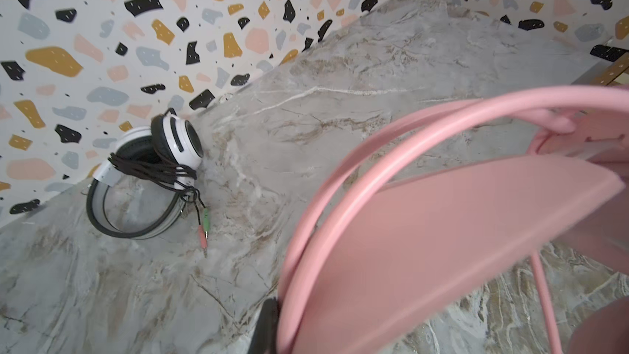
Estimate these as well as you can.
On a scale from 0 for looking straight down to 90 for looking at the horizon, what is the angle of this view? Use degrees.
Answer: 32 deg
